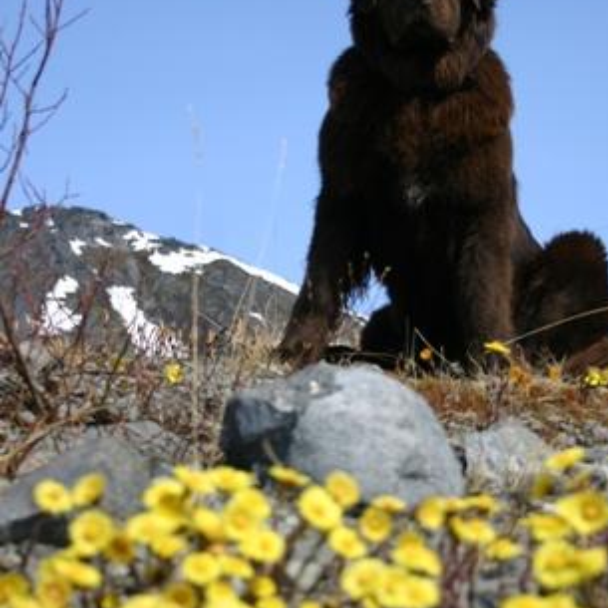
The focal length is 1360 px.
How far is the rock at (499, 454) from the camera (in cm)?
398.4
